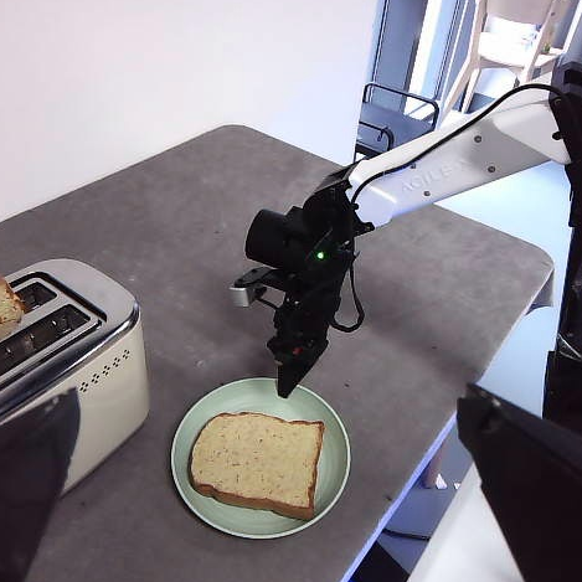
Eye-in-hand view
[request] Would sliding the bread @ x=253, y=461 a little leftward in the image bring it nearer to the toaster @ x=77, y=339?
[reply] Yes.
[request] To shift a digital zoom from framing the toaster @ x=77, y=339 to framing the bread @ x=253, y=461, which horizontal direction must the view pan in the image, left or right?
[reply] Right.
